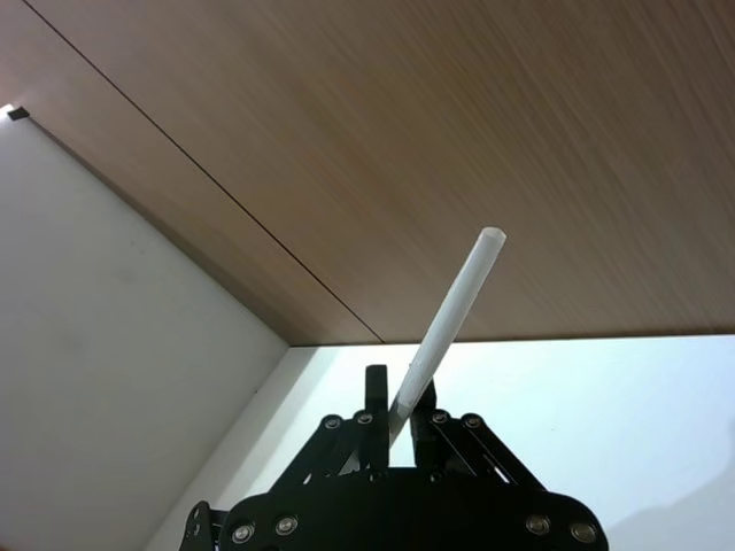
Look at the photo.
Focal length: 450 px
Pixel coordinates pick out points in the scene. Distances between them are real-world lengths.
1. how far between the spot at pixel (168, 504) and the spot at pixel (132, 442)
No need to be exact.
around 5 inches
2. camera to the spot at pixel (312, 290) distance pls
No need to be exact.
around 28 inches
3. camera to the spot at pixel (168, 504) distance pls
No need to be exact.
around 33 inches
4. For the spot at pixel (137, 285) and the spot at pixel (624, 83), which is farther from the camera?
the spot at pixel (137, 285)
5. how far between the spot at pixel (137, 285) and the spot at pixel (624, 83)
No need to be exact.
around 33 inches
